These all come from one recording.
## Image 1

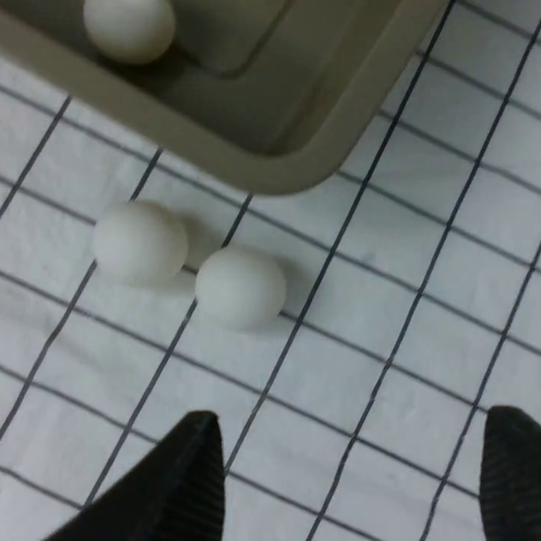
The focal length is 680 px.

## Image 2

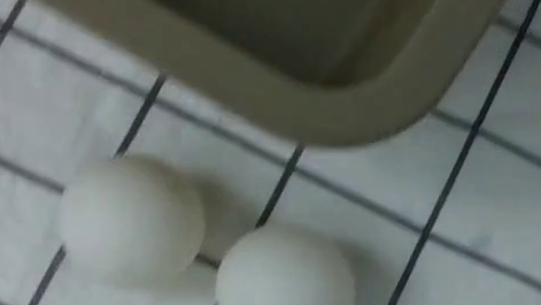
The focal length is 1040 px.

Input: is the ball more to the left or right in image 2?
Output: Left.
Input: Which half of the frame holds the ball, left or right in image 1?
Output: Left.
